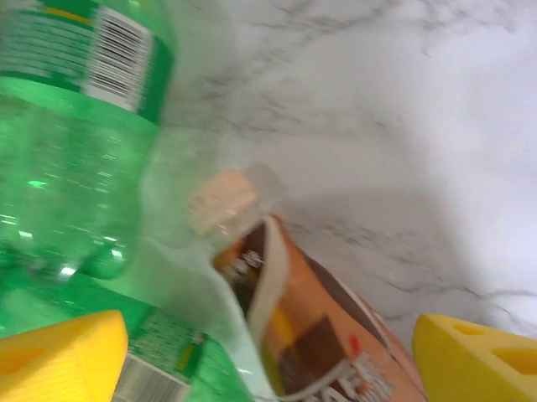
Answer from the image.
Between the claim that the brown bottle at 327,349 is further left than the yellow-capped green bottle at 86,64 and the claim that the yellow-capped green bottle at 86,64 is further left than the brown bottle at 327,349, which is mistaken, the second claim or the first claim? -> The first claim
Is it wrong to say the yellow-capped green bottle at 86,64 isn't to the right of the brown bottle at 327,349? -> No
